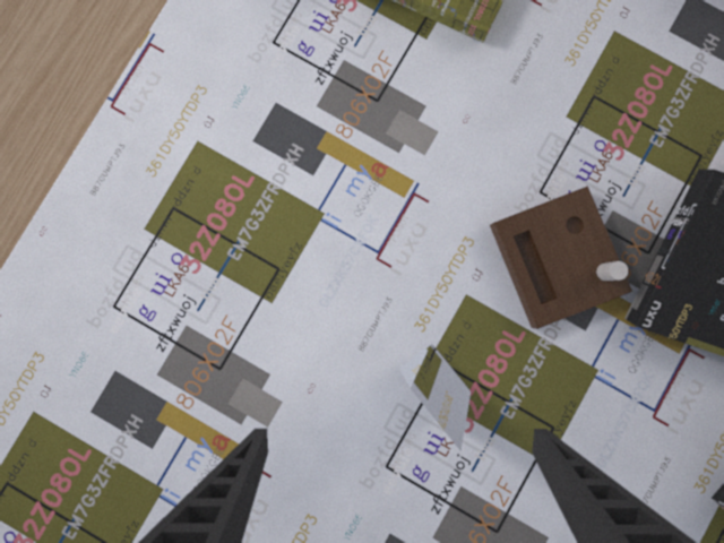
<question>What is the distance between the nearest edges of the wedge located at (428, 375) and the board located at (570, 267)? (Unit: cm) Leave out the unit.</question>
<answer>6.2</answer>
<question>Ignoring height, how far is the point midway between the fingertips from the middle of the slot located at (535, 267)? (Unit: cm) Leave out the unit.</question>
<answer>12.6</answer>
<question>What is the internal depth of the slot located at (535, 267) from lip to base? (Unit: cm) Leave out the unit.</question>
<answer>0.7</answer>
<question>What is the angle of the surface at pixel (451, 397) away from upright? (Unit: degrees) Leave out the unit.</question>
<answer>21</answer>
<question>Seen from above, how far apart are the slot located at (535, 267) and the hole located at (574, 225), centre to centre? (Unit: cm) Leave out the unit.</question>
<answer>4.0</answer>
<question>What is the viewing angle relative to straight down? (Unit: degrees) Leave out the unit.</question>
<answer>3</answer>
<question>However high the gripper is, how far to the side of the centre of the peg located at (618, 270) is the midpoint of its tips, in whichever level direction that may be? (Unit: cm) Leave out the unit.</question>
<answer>16.8</answer>
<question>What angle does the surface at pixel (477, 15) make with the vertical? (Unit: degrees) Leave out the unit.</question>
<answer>90</answer>
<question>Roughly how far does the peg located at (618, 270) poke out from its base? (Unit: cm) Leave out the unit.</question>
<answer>1.7</answer>
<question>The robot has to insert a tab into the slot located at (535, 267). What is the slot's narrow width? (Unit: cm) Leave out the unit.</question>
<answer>1.2</answer>
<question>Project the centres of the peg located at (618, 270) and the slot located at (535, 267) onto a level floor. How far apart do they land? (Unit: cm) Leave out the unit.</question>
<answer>4.9</answer>
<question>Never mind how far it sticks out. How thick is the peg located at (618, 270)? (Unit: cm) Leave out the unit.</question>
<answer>1.2</answer>
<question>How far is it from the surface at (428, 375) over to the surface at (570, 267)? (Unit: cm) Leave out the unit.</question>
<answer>12.7</answer>
